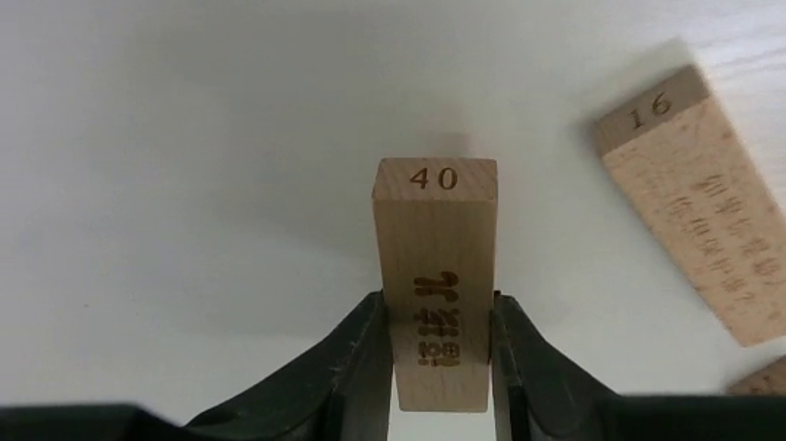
Tell me the width of the block located at (669, 146) in the real world.
A: 4.7 cm B: 9.4 cm C: 2.4 cm
Answer:
C
Quick one: depth of the block located at (669, 146)?
A: 7.8 cm B: 11.3 cm
Answer:
B
